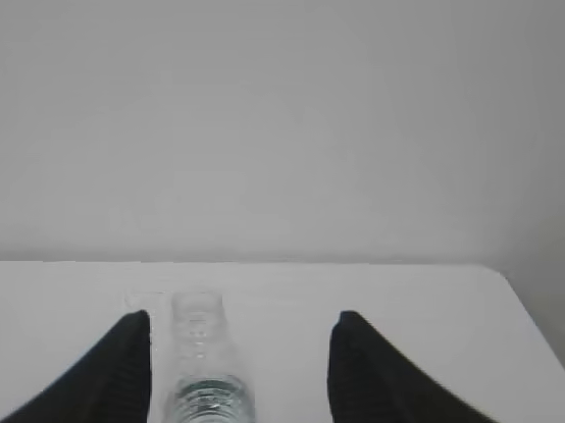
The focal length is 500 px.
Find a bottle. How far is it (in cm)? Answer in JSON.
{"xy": [210, 407], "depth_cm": 31.0}
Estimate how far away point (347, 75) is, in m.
0.493
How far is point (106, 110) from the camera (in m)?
0.528
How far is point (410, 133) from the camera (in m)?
0.523
